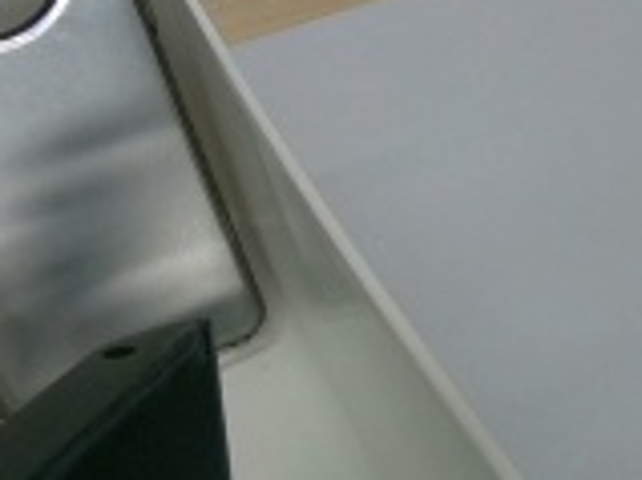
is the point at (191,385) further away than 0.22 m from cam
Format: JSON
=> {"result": false}
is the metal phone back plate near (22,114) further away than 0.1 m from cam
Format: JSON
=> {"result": true}
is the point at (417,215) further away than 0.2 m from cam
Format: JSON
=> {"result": true}
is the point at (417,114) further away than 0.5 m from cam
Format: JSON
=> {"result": false}
